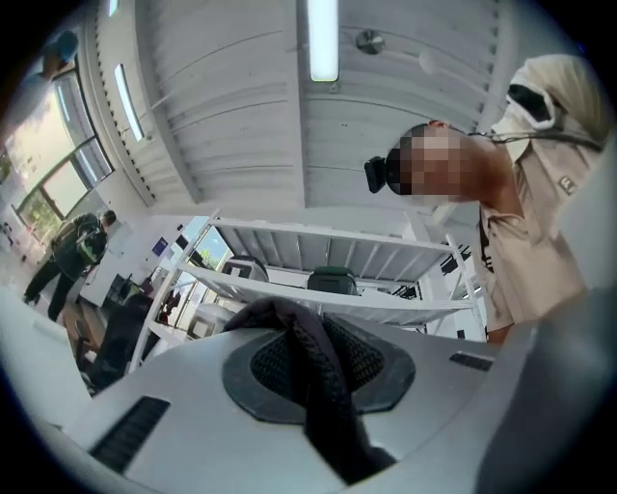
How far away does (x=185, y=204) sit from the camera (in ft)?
7.29

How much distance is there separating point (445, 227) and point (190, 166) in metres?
4.00

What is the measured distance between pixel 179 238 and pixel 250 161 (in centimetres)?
374.3

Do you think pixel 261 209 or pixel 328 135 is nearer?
pixel 328 135

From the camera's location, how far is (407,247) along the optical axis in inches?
34.43

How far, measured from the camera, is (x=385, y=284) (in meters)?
1.34

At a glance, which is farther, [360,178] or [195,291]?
[195,291]

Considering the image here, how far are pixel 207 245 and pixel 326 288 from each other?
5.31 meters

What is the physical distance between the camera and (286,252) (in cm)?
122.8

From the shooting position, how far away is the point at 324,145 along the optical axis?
55.05 inches

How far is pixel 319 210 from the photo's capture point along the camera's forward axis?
1.91 metres

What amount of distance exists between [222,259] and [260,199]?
14.185 ft

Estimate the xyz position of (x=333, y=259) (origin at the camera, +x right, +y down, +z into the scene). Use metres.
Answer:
(0.184, 0.109, 1.197)

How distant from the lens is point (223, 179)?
193.8 cm

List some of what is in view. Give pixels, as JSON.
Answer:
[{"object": "black woven strap", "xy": [323, 381]}]

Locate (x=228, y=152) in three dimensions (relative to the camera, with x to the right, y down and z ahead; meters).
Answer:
(-1.085, -1.235, 1.586)

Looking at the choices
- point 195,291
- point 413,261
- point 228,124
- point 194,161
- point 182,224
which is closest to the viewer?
point 413,261

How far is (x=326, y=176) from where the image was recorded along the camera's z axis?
1680mm
